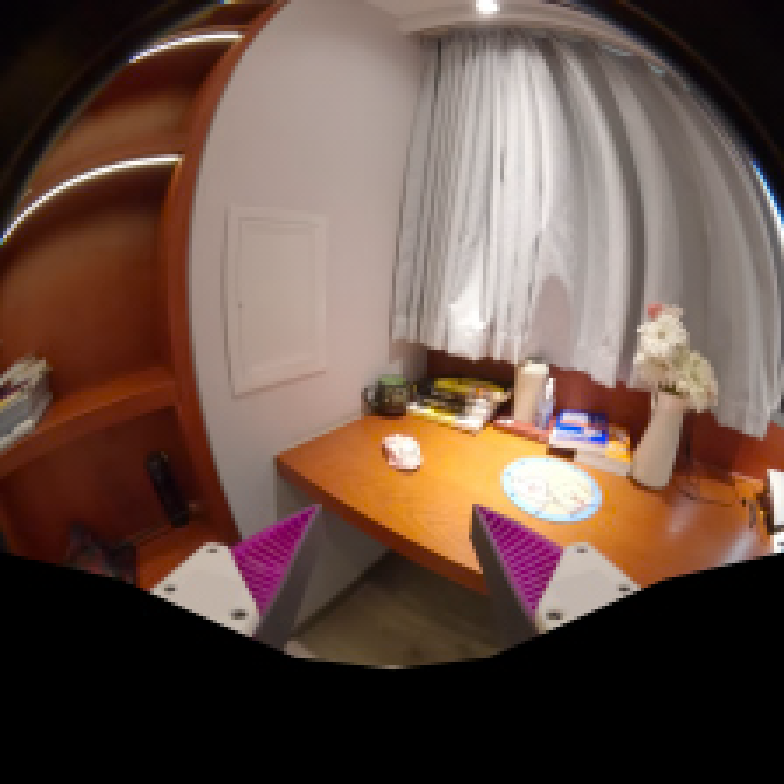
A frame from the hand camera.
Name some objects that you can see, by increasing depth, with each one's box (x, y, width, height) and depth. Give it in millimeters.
- round blue white placemat: [500, 458, 102, 67], 505 mm
- book stack: [574, 424, 60, 52], 547 mm
- crumpled pink white cloth: [382, 434, 42, 35], 598 mm
- book stack: [550, 410, 59, 45], 656 mm
- white bottle: [536, 378, 20, 52], 693 mm
- white bottle: [511, 360, 39, 64], 707 mm
- book stack: [406, 378, 105, 56], 785 mm
- dark green mug: [364, 374, 49, 42], 804 mm

